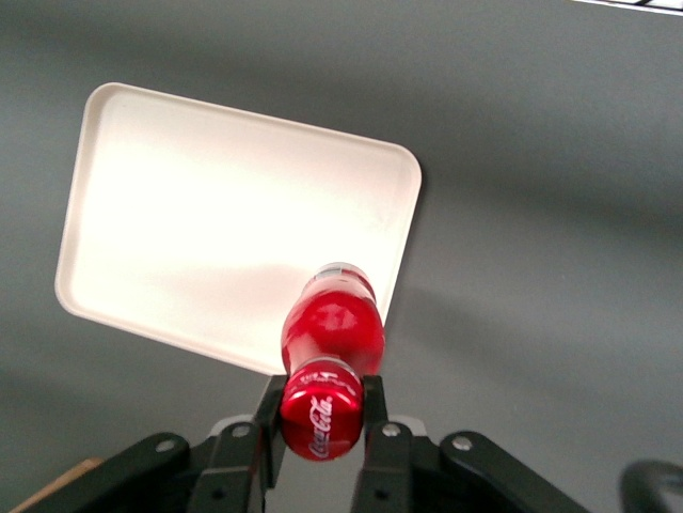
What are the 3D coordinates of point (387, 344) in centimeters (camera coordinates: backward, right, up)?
(-43.9, 4.4, -9.4)

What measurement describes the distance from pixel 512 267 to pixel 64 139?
1.701 feet

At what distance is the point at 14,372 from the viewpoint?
50.2 centimetres

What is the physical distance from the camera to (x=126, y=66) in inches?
17.86

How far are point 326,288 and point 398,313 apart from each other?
0.784ft

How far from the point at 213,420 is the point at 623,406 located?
440 mm

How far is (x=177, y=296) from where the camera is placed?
465mm

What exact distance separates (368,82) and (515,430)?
0.393 metres

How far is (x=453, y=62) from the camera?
409mm

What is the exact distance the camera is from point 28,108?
0.473 metres

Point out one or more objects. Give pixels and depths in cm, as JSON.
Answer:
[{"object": "coke bottle", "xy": [332, 337], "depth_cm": 17.6}]

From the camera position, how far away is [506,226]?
415mm

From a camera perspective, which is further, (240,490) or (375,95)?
(375,95)

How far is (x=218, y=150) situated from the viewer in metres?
0.447

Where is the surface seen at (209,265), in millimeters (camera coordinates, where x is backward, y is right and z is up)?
(-458, -152, -10)

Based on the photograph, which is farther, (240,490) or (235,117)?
(235,117)

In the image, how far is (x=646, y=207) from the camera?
1.303ft

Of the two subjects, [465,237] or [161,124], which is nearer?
[465,237]
